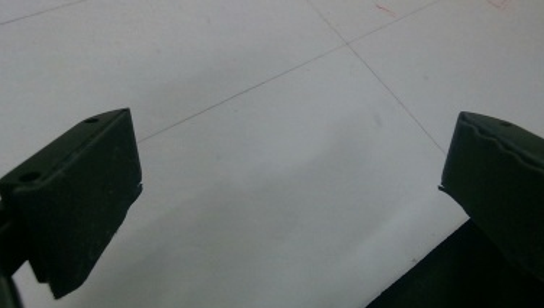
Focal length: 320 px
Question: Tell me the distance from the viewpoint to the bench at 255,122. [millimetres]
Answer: The depth is 149 mm.

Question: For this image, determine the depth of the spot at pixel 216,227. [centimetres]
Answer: Estimated at 12.7 cm.

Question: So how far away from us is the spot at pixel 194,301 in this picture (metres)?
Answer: It's 0.115 m away.

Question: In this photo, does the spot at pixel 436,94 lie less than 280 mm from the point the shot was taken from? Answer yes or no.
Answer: Yes

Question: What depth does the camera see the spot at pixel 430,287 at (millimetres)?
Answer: Its depth is about 129 mm.

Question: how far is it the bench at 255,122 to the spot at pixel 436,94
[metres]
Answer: Around 0.102 m.

